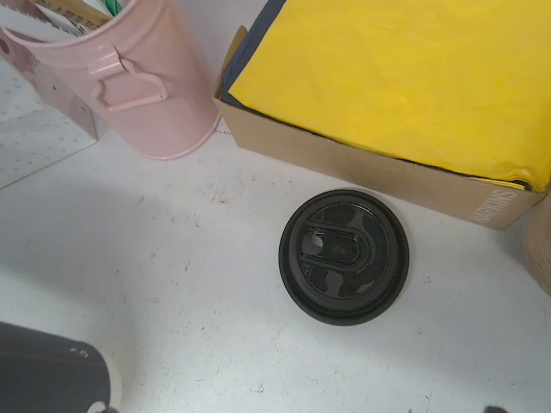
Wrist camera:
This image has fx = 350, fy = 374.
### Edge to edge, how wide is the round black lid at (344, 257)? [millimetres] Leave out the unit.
86

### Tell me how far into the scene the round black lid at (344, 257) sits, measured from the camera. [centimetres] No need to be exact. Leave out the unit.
23

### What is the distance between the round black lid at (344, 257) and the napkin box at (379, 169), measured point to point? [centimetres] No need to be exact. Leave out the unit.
6

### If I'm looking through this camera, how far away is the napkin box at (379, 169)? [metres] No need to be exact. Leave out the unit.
0.23

